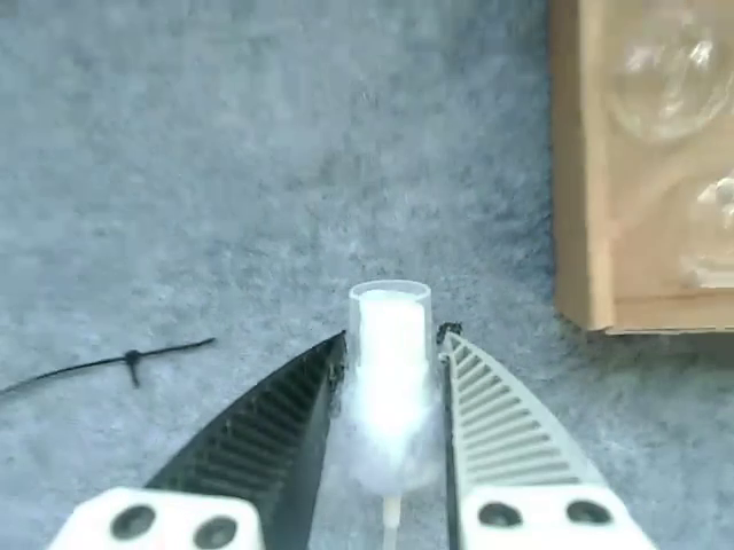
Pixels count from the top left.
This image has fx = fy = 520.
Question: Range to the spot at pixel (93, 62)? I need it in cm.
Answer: 18.6 centimetres

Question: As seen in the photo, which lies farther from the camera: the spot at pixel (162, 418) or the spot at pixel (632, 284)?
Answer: the spot at pixel (162, 418)

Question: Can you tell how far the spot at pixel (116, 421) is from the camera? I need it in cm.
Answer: 20.6 centimetres

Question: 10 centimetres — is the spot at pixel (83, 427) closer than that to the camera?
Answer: no

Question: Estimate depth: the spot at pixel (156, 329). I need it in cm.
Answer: 19.9 centimetres

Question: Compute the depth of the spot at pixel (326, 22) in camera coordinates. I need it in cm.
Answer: 17.4 centimetres

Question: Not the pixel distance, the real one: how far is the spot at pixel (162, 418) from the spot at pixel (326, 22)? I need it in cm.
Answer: 15.9 centimetres

